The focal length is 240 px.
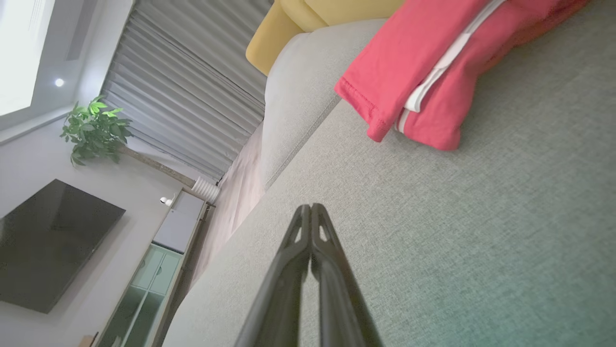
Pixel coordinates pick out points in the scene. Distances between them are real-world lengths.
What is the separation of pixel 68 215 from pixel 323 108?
2834 millimetres

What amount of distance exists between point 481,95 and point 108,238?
122.35 inches

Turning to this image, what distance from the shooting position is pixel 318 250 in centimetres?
7.7

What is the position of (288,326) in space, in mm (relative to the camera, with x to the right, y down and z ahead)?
(-5, 33, 58)

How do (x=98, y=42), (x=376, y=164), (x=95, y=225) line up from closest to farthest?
(x=376, y=164) → (x=95, y=225) → (x=98, y=42)

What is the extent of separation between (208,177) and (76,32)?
2477 millimetres

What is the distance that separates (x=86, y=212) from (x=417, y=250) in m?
3.141

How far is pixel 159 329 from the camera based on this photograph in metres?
1.830

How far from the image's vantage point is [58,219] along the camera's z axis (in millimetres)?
2079

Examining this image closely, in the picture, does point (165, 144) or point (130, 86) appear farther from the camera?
point (165, 144)

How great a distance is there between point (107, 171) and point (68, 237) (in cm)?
112.7

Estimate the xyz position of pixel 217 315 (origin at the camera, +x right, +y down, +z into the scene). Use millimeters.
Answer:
(-133, 179, 342)

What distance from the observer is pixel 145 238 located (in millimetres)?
2596

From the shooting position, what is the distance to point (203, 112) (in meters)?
3.605

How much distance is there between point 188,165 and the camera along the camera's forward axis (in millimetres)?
4049

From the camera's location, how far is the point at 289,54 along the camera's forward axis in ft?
4.956

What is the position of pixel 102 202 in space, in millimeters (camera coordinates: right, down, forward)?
(-2216, 104, 2482)

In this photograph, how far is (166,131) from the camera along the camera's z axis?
369.2 centimetres

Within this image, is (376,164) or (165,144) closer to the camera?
(376,164)

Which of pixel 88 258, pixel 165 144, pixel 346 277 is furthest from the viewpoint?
pixel 165 144

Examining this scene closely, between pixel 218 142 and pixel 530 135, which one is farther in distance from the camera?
pixel 218 142

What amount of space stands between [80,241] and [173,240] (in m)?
0.775

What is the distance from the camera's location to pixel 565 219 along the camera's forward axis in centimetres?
10.4
